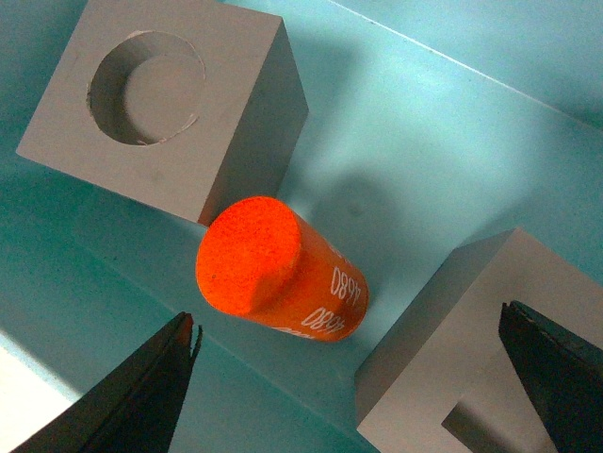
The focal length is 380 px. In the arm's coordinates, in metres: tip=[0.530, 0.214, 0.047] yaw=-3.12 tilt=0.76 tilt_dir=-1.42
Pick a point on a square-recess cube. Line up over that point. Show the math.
Square-recess cube: pixel (471, 341)
Spot straight below the gripper: (335, 316)
Gap right in the picture ≈ 0.047 m
Gap up in the picture ≈ -0.008 m
Picture right, in the arm's axes = (cos(yaw), sin(yaw)) = (cos(-3.12), sin(-3.12)) = (-1.000, -0.022)
Picture up, in the arm's axes = (-sin(yaw), cos(yaw)) = (0.022, -1.000)
Move = gap right · picture right + gap up · picture up = 0.047 · (-1.000, -0.022) + (-0.008) · (0.022, -1.000) = (-0.047, 0.007) m
Goal = tip + move = (0.530, 0.214) + (-0.047, 0.007) = (0.483, 0.221) m
Length of the move = √((-0.047)² + 0.007²) = 0.048 m
Lined up before moving (within 0.02 m)? 0.048 ≥ 0.02, so no
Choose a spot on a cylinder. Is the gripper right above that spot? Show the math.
Cylinder: pixel (278, 274)
Spot straight below the gripper: (335, 316)
Gap right in the picture ≈ -0.016 m
Gap up in the picture ≈ 0.011 m
Picture right, in the arm's axes = (cos(yaw), sin(yaw)) = (cos(-3.12), sin(-3.12)) = (-1.000, -0.022)
Picture up, in the arm's axes = (-sin(yaw), cos(yaw)) = (0.022, -1.000)
Move = gap right · picture right + gap up · picture up = -0.016 · (-1.000, -0.022) + 0.011 · (0.022, -1.000) = (0.016, -0.011) m
Goal = tip + move = (0.530, 0.214) + (0.016, -0.011) = (0.546, 0.203) m
Length of the move = √(0.016² + (-0.011)²) = 0.019 m
Lined up (within 0.02 m)? 0.019 < 0.02, so yes
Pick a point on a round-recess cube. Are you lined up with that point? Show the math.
Round-recess cube: pixel (171, 105)
Spot straight below the gripper: (335, 316)
Gap right in the picture ≈ -0.071 m
Gap up in the picture ≈ 0.089 m
Picture right, in the arm's axes = (cos(yaw), sin(yaw)) = (cos(-3.12), sin(-3.12)) = (-1.000, -0.022)
Picture up, in the arm's axes = (-sin(yaw), cos(yaw)) = (0.022, -1.000)
Move = gap right · picture right + gap up · picture up = -0.071 · (-1.000, -0.022) + 0.089 · (0.022, -1.000) = (0.073, -0.087) m
Goal = tip + move = (0.530, 0.214) + (0.073, -0.087) = (0.603, 0.127) m
Length of the move = √(0.073² + (-0.087)²) = 0.114 m
Lined up (within 0.02 m)? 0.114 ≥ 0.02, so no
